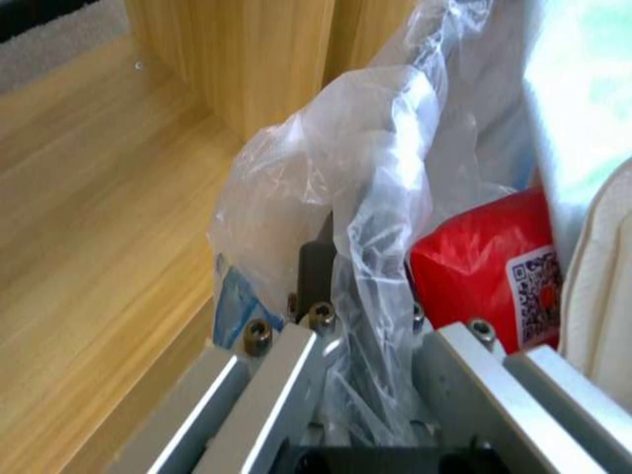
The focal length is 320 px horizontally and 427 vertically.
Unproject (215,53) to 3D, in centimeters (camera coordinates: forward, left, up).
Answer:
(42.5, 13.3, 18.6)

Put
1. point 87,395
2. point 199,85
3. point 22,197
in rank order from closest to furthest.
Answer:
point 87,395, point 22,197, point 199,85

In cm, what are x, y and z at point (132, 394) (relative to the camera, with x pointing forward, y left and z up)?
(33.6, 19.3, -12.4)

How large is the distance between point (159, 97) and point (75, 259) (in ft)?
0.747

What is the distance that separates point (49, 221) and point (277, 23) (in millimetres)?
331

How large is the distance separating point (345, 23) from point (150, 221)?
0.988 ft

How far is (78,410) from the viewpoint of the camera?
0.319 metres

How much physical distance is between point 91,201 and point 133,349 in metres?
0.168

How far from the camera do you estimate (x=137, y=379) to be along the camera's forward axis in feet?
1.117

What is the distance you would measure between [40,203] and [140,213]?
0.118 meters

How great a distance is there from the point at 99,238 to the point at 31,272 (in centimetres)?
7.1

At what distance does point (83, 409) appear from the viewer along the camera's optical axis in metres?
0.320

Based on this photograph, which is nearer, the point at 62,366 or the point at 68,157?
the point at 62,366

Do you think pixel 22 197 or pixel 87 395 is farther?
pixel 22 197

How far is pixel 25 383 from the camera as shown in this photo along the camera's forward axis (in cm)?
31.8

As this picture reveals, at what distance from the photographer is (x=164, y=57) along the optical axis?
51.9cm

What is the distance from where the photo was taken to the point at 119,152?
0.449 meters

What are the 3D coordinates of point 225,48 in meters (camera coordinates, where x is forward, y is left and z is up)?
(0.406, 0.114, 0.183)

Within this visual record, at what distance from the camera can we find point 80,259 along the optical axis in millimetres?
378

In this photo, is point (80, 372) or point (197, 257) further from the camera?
point (197, 257)

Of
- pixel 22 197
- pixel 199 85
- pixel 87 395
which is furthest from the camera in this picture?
pixel 199 85

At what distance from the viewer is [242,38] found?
0.379m

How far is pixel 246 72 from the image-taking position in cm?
40.5
